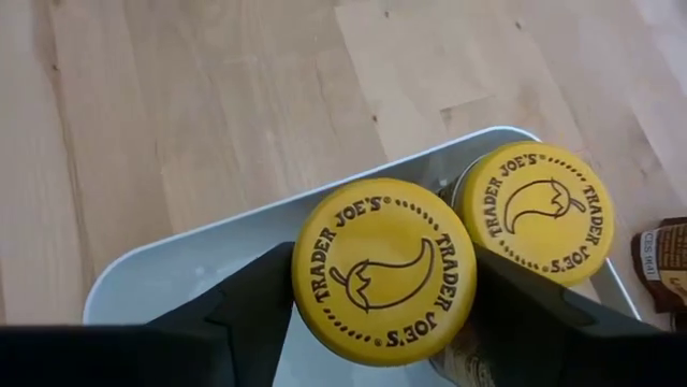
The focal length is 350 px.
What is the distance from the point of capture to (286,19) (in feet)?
0.809

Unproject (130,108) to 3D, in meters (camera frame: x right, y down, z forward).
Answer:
(-0.138, -0.057, 0.222)

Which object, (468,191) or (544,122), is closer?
(468,191)

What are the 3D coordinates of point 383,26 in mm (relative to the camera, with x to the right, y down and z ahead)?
(28, -123, 252)

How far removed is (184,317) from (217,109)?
19.1 cm

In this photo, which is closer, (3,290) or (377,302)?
(377,302)

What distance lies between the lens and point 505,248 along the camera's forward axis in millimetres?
105

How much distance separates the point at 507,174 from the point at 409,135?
0.128 m

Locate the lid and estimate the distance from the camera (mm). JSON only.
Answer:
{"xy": [311, 321], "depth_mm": 84}

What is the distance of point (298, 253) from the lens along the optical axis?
8.9 cm

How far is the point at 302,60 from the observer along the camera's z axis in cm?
24.0

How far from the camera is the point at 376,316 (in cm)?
8.4

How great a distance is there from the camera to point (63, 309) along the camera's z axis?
191mm

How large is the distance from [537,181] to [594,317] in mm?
57

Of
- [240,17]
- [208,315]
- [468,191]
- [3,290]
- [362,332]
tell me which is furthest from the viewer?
[240,17]

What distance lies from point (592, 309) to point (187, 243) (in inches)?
5.16

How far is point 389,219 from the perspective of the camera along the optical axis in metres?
0.090

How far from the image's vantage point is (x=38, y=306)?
0.626 ft
